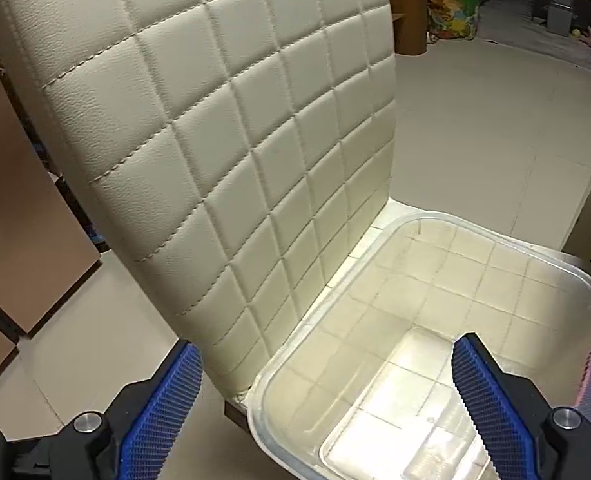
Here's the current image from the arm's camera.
| the point at x=319, y=111 depth (meters) | 0.373 |
| the point at x=473, y=21 depth (meters) | 2.155 |
| the point at x=97, y=252 depth (meters) | 1.236 |
| the point at x=361, y=303 depth (meters) | 0.361 |
| the point at x=478, y=359 depth (meters) | 0.095 |
| the point at x=65, y=408 depth (meters) | 0.917 |
| the point at x=478, y=359 to the point at x=65, y=408 dist (meters) | 1.174 |
